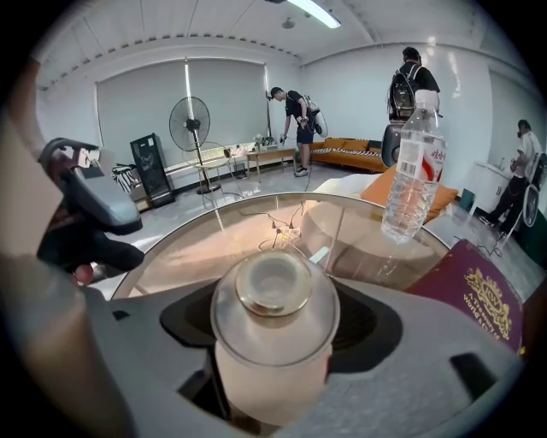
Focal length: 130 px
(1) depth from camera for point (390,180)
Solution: 68.0 cm
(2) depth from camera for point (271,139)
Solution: 289.2 cm
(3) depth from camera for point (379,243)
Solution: 27.7 cm
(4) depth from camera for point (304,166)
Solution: 221.1 cm
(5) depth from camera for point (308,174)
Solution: 226.6 cm
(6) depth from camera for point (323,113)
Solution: 265.9 cm
